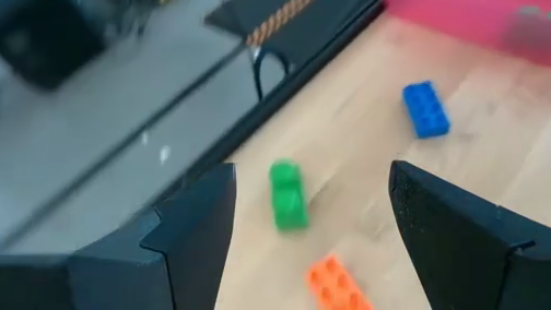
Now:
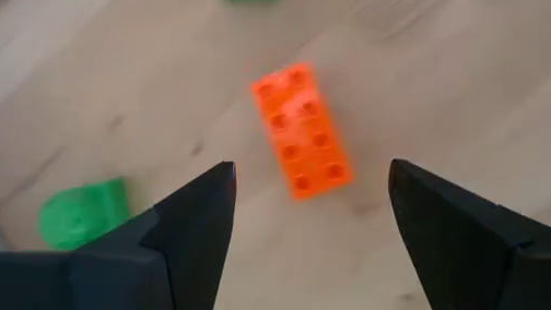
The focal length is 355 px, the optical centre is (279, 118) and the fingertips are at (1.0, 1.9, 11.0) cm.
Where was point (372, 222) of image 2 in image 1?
out of view
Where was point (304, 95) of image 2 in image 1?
[337, 273]
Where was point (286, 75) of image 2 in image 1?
[324, 263]
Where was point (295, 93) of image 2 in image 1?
[331, 272]
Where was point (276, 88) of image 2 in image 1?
[320, 272]
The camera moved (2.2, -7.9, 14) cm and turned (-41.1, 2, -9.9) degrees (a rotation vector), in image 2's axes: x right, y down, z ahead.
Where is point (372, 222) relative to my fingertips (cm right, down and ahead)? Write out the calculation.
Same point in image 1: out of view, so can't triangulate
Estimated depth ≈ 18.6 cm
Right of the camera = (x - centre x) · depth / focal length = (372 - 279) · 18.6 / 355 = 4.9 cm
Down from the camera = (y - centre y) · depth / focal length = (222 - 118) · 18.6 / 355 = 5.4 cm
From the fingertips = (right, down, depth) - fingertips = (4.9, 5.4, 18.6) - (1.0, 1.9, 11.0) = (3.9, 3.5, 7.6) cm
Between the fingers? no
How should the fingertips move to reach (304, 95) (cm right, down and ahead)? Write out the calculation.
Same point in image 1: (337, 273)
Lens distortion: small
Without the rotation = (337, 273) rotated by (41.1, -2, 9.9) degrees = (318, 14)
Disparity in y = 14 - 95 = -81 px
Pixels from centre = 14 - 118 = -104 px
Depth = (focal length · move down - pixels from centre · move ahead) / disparity = (355 · (-7.9) - (-104) · 14) / (-81) = (-2804.5 - (-1456)) / (-81) = -1348.5 / (-81) = 16.6 cm
Right of the camera = (x - centre x) · depth / focal length = (304 - 279) · 16.6 / 355 = 1.2 cm
Down from the camera = (y - centre y) · depth / focal length = (95 - 118) · 16.6 / 355 = -1.1 cm
From the fingertips = (right, down, depth) - fingertips = (1.2, -1.1, 16.6) - (1.0, 1.9, 11.0) = (0.2, -3.0, 5.6) cm
Between the fingers? no
